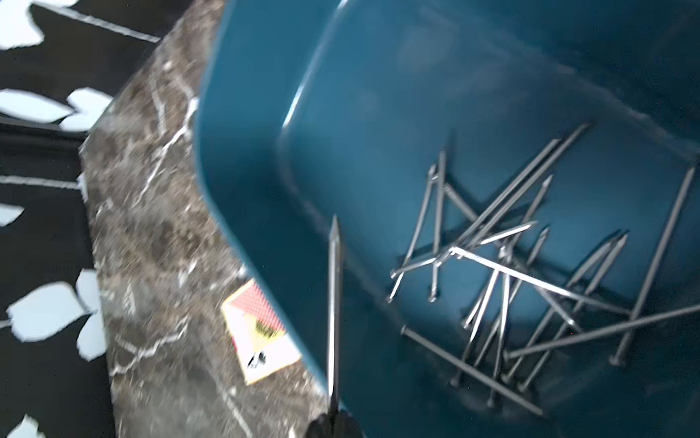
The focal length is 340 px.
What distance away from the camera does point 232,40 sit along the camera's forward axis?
18.7cm

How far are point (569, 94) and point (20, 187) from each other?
2.324ft

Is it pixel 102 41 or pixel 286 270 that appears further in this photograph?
pixel 102 41

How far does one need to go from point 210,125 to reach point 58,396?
1.832ft

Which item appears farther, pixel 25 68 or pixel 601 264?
pixel 25 68

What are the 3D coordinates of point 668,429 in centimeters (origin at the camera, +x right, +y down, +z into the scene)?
(9.1, 5.7, 10.0)

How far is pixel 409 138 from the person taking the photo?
0.19 m

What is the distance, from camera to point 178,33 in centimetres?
33.7

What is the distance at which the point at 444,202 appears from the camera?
0.18 meters

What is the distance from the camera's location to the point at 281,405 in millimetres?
263

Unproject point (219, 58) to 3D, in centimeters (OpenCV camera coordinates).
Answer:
(-7.4, -8.3, 18.9)

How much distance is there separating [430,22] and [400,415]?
7.08 inches

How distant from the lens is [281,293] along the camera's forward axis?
0.560 feet

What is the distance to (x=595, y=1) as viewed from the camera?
10.6 cm

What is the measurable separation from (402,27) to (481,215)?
10.4 cm

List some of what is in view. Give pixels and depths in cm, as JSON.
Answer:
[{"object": "small red-and-white card box", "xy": [261, 340], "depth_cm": 24.5}]

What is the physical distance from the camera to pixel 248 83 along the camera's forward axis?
20.7cm

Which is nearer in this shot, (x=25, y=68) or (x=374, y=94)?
(x=374, y=94)
